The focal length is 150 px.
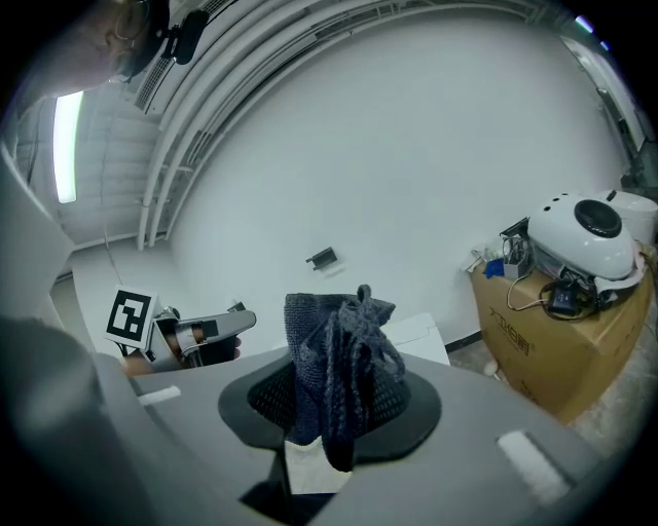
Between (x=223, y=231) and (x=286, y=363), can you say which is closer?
(x=286, y=363)

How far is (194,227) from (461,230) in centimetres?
255.8

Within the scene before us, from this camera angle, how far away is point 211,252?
1490 millimetres

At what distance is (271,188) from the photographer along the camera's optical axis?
1067 mm

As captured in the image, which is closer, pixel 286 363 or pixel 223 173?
pixel 286 363

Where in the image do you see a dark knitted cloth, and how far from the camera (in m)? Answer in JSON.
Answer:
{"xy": [338, 353], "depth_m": 0.074}

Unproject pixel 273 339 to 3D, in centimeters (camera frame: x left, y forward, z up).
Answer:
(57.7, 149.0, -75.4)

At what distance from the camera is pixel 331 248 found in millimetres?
1041

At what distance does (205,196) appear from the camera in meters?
1.330

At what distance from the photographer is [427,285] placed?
0.897 metres

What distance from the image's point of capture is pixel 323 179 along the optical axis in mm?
938

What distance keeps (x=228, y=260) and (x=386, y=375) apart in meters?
1.715

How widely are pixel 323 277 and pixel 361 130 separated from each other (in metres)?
1.031

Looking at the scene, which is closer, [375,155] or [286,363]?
[286,363]

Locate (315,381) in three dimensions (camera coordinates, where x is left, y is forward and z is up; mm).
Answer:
(7, 72, -61)

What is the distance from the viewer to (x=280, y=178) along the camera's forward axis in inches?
40.42

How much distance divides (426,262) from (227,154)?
1.895 meters

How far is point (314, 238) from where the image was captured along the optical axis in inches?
41.99
